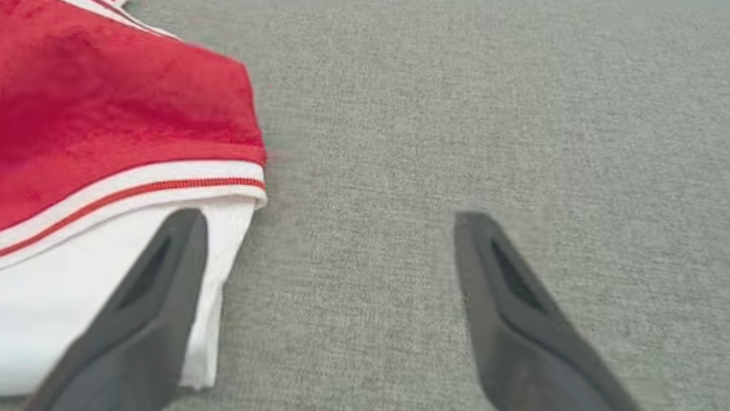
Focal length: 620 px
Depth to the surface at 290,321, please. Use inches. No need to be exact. 7 in.
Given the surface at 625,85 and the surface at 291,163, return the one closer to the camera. The surface at 291,163.
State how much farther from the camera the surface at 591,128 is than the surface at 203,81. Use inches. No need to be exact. 2 in.
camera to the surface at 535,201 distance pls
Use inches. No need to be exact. 9 in.
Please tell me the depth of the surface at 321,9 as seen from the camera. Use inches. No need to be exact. 13 in.
